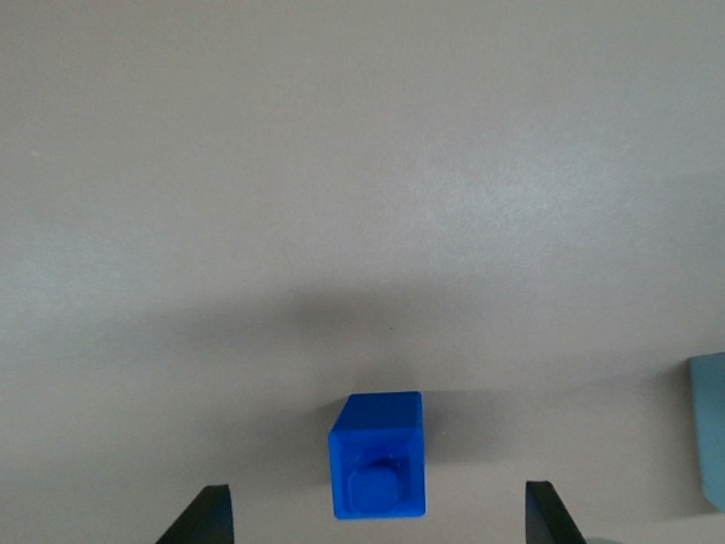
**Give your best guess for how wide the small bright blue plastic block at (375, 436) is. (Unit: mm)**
46 mm

